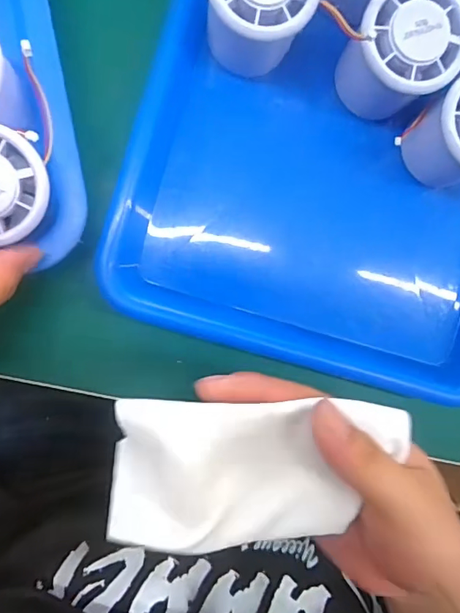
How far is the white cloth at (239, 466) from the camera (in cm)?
21.4
